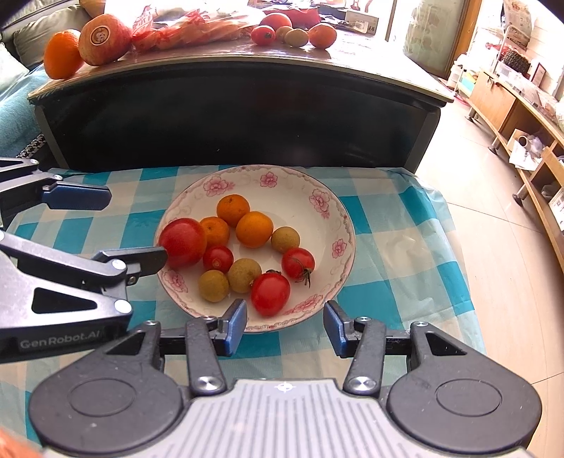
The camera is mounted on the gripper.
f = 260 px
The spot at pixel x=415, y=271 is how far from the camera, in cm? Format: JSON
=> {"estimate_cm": 23.5}
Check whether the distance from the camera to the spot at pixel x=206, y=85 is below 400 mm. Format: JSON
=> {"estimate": true}
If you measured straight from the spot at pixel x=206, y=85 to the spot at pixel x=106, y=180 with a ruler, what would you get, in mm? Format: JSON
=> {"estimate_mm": 192}
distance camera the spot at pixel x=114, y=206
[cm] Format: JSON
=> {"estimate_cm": 27.3}
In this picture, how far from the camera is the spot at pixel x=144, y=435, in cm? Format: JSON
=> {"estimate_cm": 3.5}
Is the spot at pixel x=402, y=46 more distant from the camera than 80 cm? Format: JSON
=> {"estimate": true}
